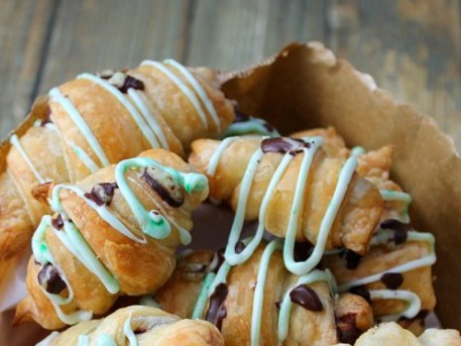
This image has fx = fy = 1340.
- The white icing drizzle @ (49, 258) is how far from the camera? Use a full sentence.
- The estimated depth of the white icing drizzle @ (49, 258) from the camera is 42.4 cm.
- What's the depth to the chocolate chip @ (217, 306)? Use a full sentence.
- Judging by eye, the chocolate chip @ (217, 306) is 42.9 cm from the camera.
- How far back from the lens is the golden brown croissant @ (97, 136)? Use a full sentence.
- The golden brown croissant @ (97, 136) appears at a camera distance of 44.4 cm.
